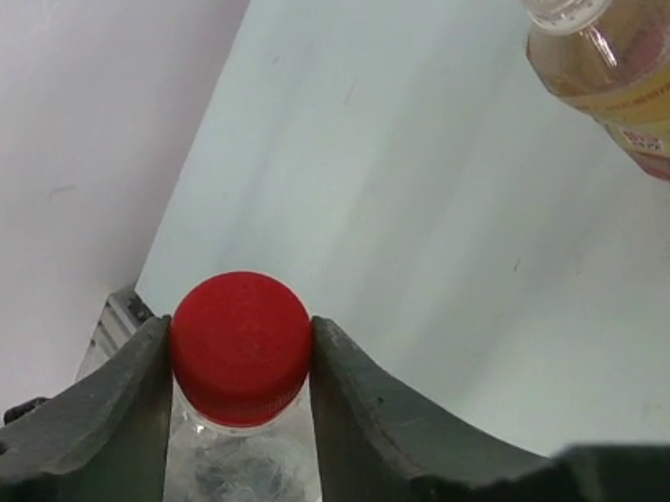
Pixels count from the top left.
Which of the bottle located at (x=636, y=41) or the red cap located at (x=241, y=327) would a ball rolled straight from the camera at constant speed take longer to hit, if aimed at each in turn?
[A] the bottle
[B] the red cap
[A] the bottle
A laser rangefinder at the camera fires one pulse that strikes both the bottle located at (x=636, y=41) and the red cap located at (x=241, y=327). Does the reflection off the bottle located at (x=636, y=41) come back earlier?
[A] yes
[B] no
[B] no
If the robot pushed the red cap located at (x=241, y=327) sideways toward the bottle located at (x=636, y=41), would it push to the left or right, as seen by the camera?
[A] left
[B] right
[B] right
